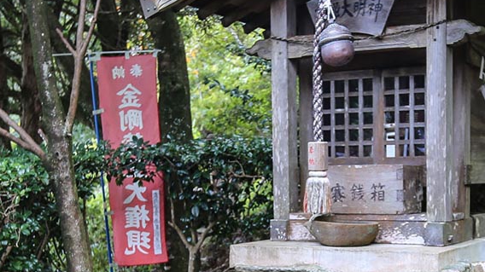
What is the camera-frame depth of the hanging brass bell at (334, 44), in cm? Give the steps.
Opposite edges: (336, 21), (336, 68)
Real size parallel to the image plane ≈ 32.7 cm
Apparent size = 68 - 21 = 47 px
Focal length ≈ 700 px
Depth = focal length * real size / apparent size = 700 * 32.7 / 47 = 487.0 cm
